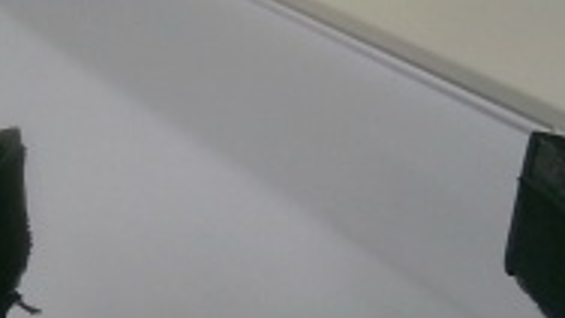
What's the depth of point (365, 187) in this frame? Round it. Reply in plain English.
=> The depth at point (365, 187) is 9 inches.
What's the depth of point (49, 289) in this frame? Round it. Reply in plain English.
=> The depth at point (49, 289) is 8 inches.
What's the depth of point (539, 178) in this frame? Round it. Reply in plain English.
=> The depth at point (539, 178) is 4 inches.
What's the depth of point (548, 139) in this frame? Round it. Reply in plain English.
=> The depth at point (548, 139) is 4 inches.
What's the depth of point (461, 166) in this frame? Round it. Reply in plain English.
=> The depth at point (461, 166) is 9 inches.
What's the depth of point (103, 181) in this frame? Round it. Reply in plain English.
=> The depth at point (103, 181) is 9 inches.
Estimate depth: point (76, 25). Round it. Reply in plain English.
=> The camera sees point (76, 25) at a depth of 12 inches.
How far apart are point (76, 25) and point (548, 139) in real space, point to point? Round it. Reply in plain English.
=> The distance separating point (76, 25) and point (548, 139) is roughly 10 inches.
